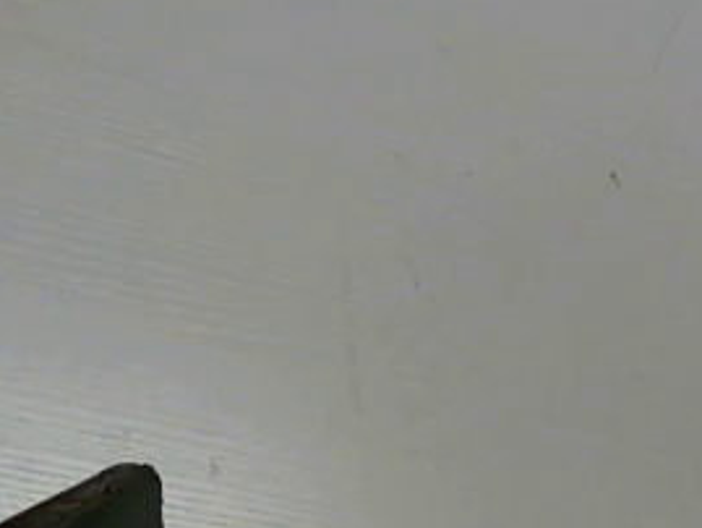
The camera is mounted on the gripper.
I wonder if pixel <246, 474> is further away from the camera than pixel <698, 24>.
No
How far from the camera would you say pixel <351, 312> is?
41.3 centimetres
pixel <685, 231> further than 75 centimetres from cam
No
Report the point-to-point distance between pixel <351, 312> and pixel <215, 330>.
5.7 centimetres
